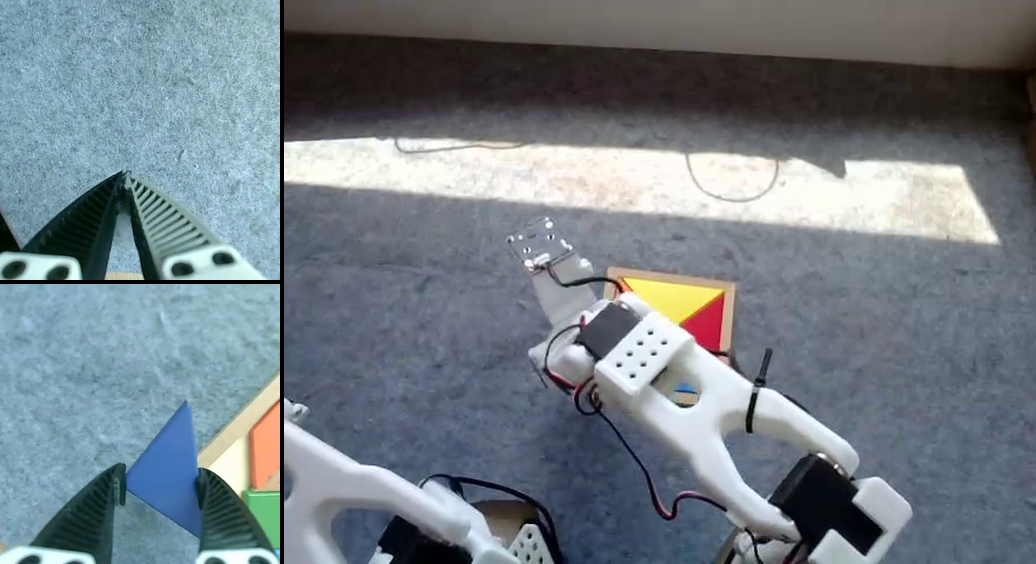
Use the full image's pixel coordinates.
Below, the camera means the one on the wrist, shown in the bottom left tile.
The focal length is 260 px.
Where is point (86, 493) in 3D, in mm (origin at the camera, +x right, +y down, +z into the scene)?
(-21, 27, 106)

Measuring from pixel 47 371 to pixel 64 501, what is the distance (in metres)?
0.087

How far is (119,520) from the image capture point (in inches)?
7.00

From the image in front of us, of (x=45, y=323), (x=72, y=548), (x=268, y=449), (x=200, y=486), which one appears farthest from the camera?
(x=45, y=323)

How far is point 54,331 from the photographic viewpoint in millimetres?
173

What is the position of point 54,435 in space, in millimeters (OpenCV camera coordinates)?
(-56, 8, 180)

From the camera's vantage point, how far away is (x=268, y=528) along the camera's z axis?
0.505 ft

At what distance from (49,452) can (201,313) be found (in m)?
0.131

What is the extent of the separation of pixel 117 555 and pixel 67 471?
66 mm

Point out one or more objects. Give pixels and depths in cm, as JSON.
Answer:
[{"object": "green square", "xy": [277, 508], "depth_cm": 15.2}]

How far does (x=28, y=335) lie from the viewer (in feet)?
0.576

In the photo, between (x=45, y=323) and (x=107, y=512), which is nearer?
(x=107, y=512)

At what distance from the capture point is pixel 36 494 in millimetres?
184

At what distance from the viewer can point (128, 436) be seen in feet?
0.563

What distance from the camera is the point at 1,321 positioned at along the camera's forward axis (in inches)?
7.00

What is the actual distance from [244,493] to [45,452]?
5.19 inches

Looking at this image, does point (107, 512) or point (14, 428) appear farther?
point (14, 428)

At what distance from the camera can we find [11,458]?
0.187m
